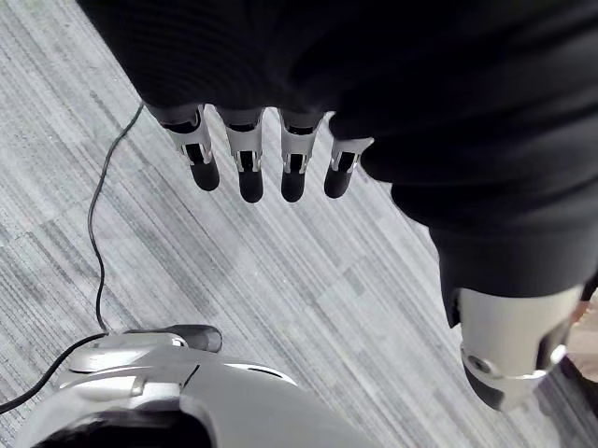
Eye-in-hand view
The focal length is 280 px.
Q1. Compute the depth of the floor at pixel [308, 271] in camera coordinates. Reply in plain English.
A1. About 66.4cm.

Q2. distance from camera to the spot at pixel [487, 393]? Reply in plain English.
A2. Around 9.4cm.

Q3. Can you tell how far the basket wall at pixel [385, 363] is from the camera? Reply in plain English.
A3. This photo doesn't show any basket wall.

